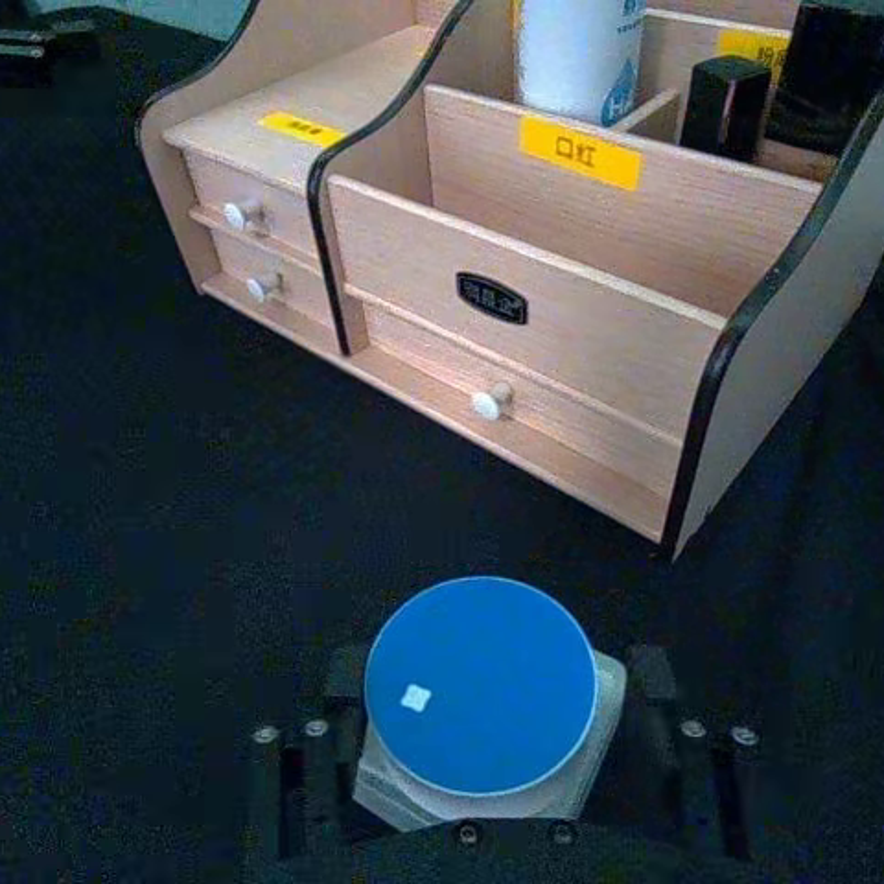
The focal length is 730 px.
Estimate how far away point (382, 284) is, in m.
0.284
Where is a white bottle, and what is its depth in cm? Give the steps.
Location: (577, 45)
Endpoints: (518, 63), (638, 63)
Apparent size = 638 - 518 = 120 px
Actual size ≈ 4.3 cm
Distance = focal length * actual size / apparent size = 730 * 4.3 / 120 = 26.2 cm
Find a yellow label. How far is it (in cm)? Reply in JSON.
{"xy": [586, 155], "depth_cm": 25.5}
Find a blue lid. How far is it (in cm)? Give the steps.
Location: (479, 667)
Endpoints: (365, 687), (597, 687)
Apparent size = 597 - 365 = 232 px
Actual size ≈ 4.8 cm
Distance = focal length * actual size / apparent size = 730 * 4.8 / 232 = 15.1 cm
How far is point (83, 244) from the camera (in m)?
0.421
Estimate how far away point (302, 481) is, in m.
0.284
